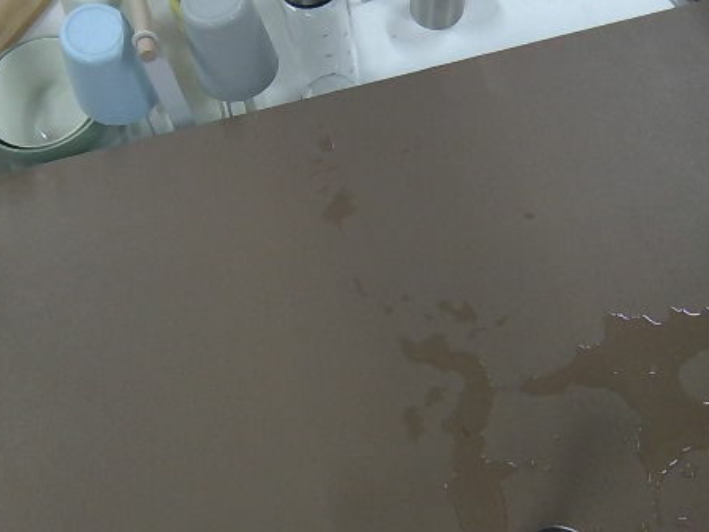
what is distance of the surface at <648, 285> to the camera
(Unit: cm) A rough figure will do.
54 cm from the camera.
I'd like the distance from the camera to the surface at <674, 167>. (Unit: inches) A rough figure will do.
23 in from the camera.
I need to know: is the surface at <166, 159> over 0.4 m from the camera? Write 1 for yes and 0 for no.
1
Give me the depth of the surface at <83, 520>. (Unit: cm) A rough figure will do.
I'd estimate 50 cm.
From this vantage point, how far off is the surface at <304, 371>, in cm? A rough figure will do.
Depth: 54 cm.
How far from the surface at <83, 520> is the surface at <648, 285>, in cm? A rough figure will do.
They're about 44 cm apart.
